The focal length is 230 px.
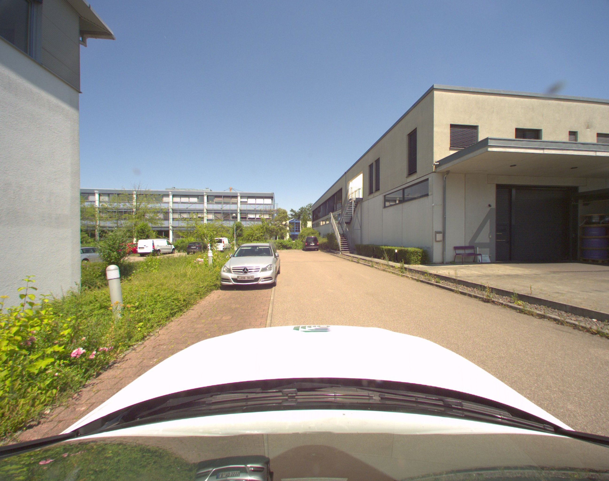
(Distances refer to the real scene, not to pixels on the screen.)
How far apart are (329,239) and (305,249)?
4.07 metres

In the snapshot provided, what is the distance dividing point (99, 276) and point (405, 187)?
18949mm

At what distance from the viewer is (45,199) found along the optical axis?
20.8ft

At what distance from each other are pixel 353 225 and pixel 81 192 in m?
21.4

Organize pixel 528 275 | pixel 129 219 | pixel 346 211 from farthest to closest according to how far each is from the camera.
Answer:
pixel 129 219, pixel 346 211, pixel 528 275

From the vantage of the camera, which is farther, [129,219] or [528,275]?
[129,219]

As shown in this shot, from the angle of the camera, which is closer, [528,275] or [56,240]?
[56,240]

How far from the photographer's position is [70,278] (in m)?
7.06

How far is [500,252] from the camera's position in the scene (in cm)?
1271

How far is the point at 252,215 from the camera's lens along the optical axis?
42948mm

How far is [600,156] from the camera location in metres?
9.49

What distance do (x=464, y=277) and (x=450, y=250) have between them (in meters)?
4.69

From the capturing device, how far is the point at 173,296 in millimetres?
4983

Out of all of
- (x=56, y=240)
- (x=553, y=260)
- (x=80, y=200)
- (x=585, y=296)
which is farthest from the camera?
(x=553, y=260)

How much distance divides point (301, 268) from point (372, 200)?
411 inches

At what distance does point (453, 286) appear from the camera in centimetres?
708

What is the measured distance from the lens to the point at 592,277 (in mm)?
7605

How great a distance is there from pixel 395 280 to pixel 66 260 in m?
10.8

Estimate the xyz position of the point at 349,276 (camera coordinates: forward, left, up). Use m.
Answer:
(9.68, -1.75, -1.54)

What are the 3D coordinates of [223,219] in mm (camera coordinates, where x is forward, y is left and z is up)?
(42315, 15887, 3514)

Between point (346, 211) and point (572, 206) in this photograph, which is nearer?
point (572, 206)

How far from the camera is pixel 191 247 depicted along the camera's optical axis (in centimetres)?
2621

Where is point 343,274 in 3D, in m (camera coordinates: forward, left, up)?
(10.15, -1.57, -1.55)
